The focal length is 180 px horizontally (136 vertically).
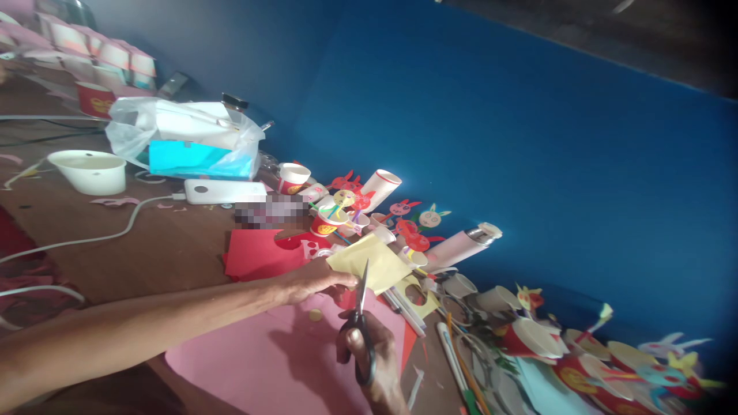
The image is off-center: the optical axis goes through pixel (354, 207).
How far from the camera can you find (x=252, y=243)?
0.333 m

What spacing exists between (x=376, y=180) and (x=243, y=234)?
0.320 metres

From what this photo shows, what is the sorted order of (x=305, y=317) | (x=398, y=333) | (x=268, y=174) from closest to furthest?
(x=305, y=317), (x=398, y=333), (x=268, y=174)

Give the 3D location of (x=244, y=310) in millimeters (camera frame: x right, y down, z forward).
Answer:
(-123, 153, 202)

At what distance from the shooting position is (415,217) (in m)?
0.496

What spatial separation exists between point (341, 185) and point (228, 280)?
395 mm

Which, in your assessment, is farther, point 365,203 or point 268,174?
point 268,174

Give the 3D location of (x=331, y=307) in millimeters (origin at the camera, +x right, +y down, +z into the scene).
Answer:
(-39, 229, 311)

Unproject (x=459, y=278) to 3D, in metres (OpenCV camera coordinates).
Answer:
(0.269, 0.242, 0.461)

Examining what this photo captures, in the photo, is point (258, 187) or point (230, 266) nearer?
point (230, 266)

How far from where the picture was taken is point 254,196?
1.335ft

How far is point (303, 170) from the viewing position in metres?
0.489

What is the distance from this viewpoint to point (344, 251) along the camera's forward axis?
28.3cm

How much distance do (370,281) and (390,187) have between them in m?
0.291

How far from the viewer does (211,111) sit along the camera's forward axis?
39.4 centimetres

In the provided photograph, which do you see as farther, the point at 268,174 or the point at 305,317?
the point at 268,174

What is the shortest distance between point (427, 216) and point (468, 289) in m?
0.256

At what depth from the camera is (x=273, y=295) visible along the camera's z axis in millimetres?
208

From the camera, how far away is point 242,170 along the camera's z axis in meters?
0.447

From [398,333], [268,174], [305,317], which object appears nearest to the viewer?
[305,317]

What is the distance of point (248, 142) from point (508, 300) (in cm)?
80.9

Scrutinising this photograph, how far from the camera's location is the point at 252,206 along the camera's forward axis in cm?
40.5

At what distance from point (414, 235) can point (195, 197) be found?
45.7cm
